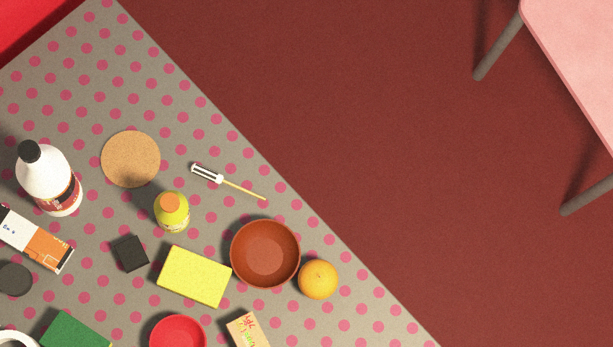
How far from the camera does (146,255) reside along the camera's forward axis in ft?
5.877

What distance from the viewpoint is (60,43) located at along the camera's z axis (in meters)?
1.882

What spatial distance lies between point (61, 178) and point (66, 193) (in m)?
0.067

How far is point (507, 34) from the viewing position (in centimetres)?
234.6

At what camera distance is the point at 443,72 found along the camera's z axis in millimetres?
2650

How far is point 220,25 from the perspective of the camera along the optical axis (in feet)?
8.644

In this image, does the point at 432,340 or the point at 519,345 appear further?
the point at 519,345

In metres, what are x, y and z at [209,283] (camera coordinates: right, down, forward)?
(-0.155, 0.176, 1.775)

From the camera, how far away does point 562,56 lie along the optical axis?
218.9 cm

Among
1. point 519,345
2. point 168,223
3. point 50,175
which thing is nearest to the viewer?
point 50,175

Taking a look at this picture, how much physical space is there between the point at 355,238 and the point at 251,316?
0.809 m

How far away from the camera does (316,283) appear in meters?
1.765

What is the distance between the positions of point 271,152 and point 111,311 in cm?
86.4

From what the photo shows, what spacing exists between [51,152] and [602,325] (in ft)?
4.750

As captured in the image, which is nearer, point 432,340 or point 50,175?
point 50,175

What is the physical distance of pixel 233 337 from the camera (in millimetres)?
1756

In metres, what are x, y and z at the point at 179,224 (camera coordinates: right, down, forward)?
(-0.201, 0.081, 1.763)
